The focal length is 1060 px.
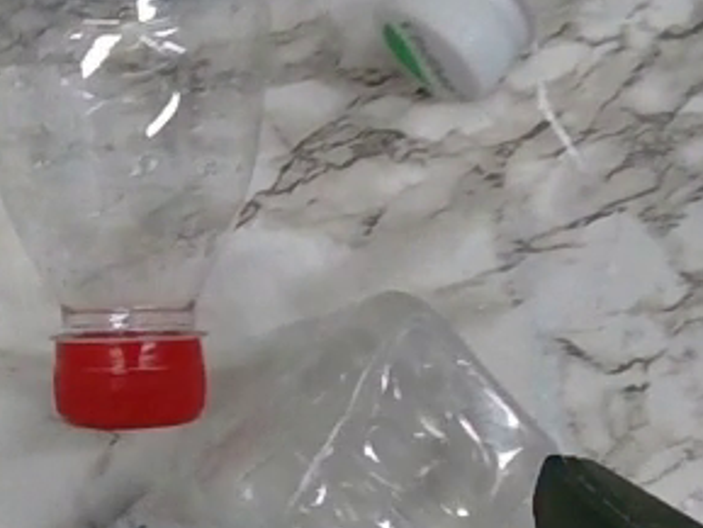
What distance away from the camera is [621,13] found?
291 mm

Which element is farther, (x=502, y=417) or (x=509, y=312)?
(x=509, y=312)

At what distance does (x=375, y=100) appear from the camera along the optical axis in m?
0.27

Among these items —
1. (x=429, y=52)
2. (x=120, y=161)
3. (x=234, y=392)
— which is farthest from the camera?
(x=234, y=392)

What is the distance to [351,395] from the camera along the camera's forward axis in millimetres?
208

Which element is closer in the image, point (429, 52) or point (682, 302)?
point (429, 52)

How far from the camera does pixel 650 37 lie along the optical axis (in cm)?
29.3

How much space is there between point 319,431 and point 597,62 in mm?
140

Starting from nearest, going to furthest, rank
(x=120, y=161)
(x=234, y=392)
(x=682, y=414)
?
(x=120, y=161)
(x=234, y=392)
(x=682, y=414)

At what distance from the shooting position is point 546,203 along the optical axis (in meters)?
0.28

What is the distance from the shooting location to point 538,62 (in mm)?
285

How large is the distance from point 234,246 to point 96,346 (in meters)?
0.06

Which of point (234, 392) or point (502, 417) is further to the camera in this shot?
point (234, 392)

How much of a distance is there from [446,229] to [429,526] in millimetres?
91

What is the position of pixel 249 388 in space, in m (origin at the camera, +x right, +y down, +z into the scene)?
(-0.026, 0.031, 0.262)

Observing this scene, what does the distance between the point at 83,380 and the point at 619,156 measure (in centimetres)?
15.7

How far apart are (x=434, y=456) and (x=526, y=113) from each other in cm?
11.0

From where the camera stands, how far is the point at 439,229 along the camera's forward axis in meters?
0.28

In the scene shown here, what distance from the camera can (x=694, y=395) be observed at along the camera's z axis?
291 millimetres

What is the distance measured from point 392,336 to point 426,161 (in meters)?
0.08

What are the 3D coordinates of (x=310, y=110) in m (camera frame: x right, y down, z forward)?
(-0.011, -0.038, 0.269)

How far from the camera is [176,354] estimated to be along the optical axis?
0.706ft

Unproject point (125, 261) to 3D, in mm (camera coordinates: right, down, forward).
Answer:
(-46, 0, 211)
